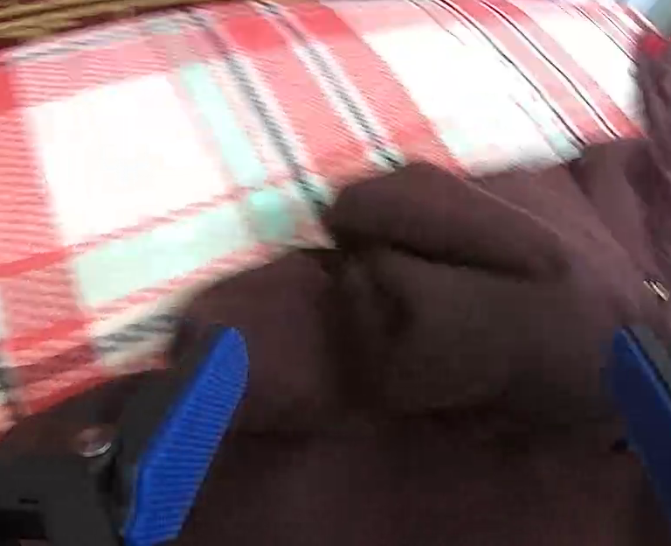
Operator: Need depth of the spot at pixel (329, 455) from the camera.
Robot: 17.2 centimetres
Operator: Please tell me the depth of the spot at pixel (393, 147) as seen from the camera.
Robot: 26.4 centimetres
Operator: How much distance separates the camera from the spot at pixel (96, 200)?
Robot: 19.7 centimetres
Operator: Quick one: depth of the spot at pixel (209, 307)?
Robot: 17.9 centimetres
